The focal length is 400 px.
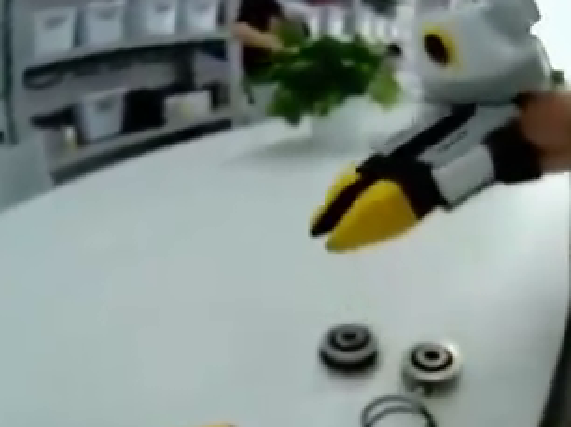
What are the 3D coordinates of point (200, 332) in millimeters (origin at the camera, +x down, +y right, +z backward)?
(103, -80, -342)

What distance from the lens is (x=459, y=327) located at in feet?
0.969

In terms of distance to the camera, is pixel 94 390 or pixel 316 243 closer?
pixel 94 390

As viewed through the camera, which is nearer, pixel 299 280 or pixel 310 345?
pixel 310 345

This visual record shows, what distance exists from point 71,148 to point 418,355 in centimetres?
231.4

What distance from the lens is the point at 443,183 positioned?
0.649 feet

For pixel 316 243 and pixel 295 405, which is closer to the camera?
pixel 295 405

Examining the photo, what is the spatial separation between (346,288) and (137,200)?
529 millimetres

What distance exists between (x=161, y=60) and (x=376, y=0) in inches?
95.18

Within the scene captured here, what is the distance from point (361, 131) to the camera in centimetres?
97.5

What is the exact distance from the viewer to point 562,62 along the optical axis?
3839mm

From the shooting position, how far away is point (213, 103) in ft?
9.845

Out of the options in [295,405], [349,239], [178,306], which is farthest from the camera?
[178,306]

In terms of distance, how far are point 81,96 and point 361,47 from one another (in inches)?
87.56

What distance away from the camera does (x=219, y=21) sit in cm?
251.0

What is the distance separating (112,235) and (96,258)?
0.073m

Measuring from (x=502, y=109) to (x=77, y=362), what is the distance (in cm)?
39.5

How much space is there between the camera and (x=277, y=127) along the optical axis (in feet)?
4.377

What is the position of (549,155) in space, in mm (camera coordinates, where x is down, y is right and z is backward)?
(-44, 178, -228)

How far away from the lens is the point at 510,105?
7.86 inches

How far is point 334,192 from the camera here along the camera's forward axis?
9.79 inches

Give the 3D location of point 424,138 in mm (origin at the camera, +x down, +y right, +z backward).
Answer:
(-50, 89, -247)

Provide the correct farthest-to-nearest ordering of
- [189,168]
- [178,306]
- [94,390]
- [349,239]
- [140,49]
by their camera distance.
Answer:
[140,49] → [189,168] → [178,306] → [94,390] → [349,239]
